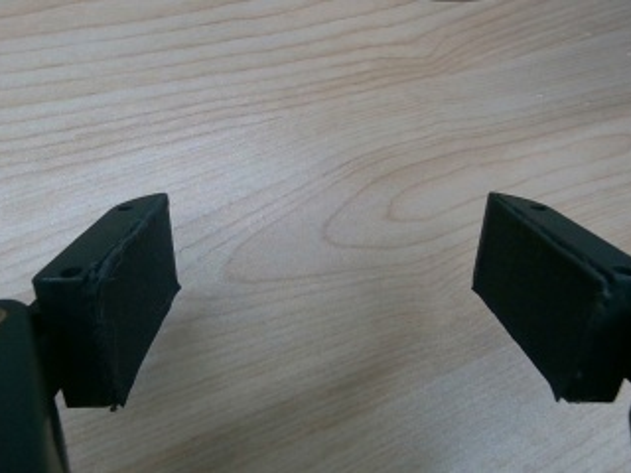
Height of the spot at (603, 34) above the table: 0.0 cm
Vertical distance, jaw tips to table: 1.7 cm
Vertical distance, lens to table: 11.2 cm
